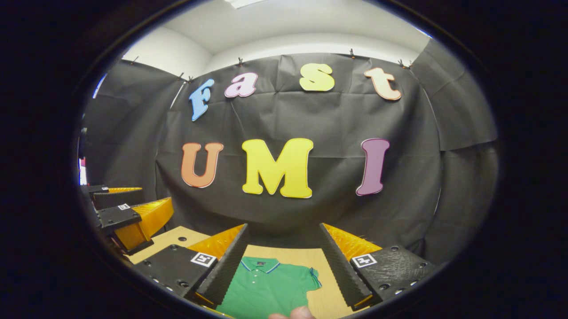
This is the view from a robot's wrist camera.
> The point at x=300, y=234 — depth? Round it.
66cm.
> The point at x=260, y=125 and the point at x=205, y=68: which is further from the camera?
The point at x=205, y=68.
> Quick one: depth of the point at x=214, y=259? Round it.
6cm.
> Can you tell how far the point at x=322, y=203 is from the camera? Round it.
63cm.
> Checking: how far is the point at x=322, y=203 from the point at x=190, y=147? Round it.
85cm.
> Find out if the point at x=206, y=242 is farther than 5cm from the camera
Yep.
> Checking: how far is the point at x=190, y=147 from my camera right now? Round it.
75cm.
